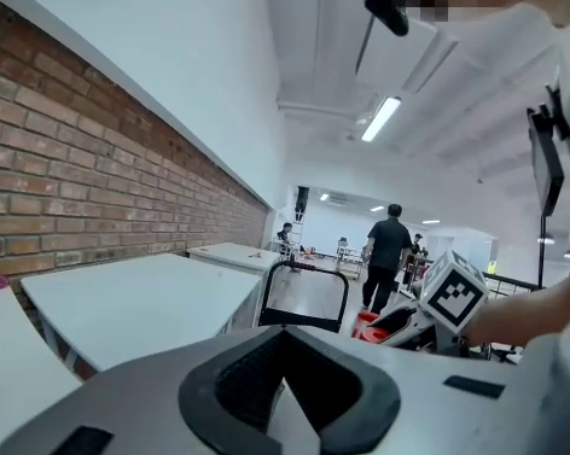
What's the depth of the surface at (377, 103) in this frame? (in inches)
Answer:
76.7 in.
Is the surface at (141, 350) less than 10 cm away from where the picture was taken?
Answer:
No.
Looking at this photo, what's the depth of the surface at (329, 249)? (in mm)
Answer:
4977 mm.
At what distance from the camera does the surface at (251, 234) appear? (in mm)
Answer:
2950 mm.
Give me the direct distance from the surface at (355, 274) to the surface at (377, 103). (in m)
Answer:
3.972 m.
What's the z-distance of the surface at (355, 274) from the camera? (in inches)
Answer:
182.4 in.
